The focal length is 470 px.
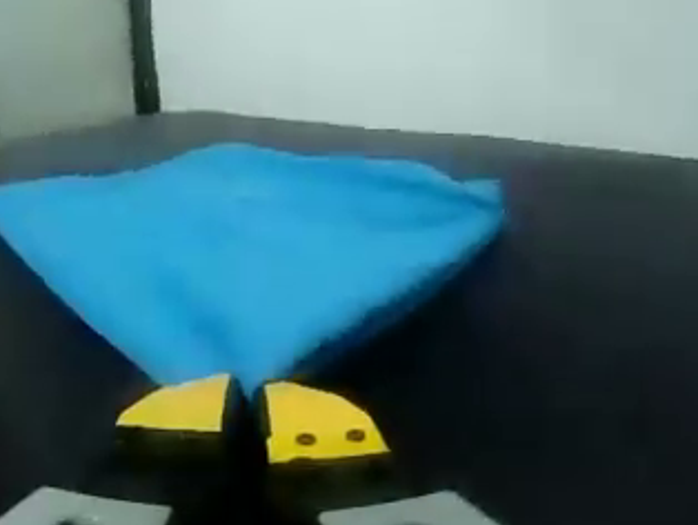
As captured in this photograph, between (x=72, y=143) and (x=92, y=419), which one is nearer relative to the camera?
(x=92, y=419)

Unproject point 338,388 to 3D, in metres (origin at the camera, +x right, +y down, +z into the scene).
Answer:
(-0.002, 0.044, 0.161)

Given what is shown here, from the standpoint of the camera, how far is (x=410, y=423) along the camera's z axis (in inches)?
5.71

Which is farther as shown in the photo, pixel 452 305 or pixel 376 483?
pixel 452 305

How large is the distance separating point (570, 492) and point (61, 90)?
3.843 ft

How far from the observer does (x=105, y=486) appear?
0.065 m

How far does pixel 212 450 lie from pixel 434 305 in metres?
0.147

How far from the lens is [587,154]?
489 mm

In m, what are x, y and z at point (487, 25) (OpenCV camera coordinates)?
(0.197, -0.298, 0.548)

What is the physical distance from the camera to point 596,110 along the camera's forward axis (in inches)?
20.00

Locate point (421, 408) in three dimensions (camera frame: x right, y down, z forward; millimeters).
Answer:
(25, 49, 152)

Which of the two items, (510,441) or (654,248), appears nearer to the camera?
(510,441)

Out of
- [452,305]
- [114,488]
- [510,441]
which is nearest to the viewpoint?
[114,488]

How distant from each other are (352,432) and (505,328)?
0.388 ft

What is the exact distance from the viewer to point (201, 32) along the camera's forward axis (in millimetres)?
884

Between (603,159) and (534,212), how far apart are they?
0.227m

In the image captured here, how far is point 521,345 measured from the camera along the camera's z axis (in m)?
0.181

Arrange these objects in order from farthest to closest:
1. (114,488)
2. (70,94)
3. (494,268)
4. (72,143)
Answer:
1. (70,94)
2. (72,143)
3. (494,268)
4. (114,488)

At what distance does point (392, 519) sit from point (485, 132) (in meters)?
0.616

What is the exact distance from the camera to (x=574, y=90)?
20.30 inches

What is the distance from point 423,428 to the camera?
143 millimetres

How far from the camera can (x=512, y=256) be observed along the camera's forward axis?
25.8 centimetres
